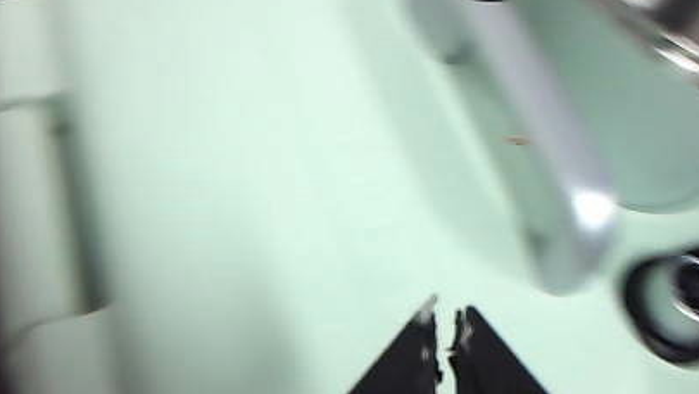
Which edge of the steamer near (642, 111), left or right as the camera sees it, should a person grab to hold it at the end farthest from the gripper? right
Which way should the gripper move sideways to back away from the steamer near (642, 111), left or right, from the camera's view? left
